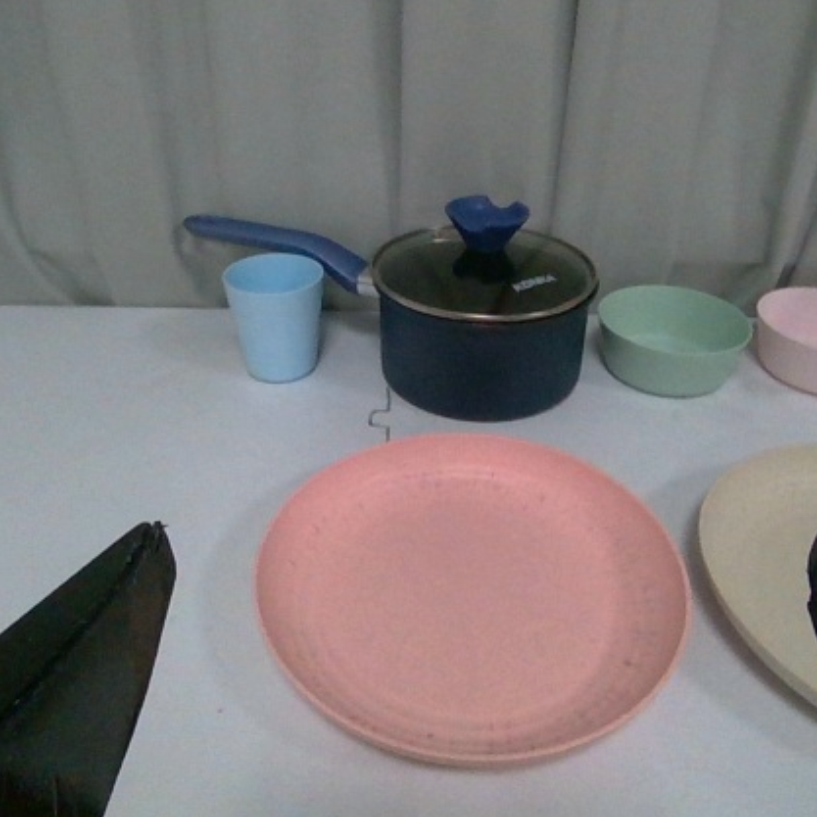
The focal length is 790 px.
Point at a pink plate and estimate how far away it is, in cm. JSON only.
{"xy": [471, 598], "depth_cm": 43.0}
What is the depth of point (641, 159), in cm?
61.3
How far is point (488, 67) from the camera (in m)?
0.579
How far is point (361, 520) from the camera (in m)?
0.478
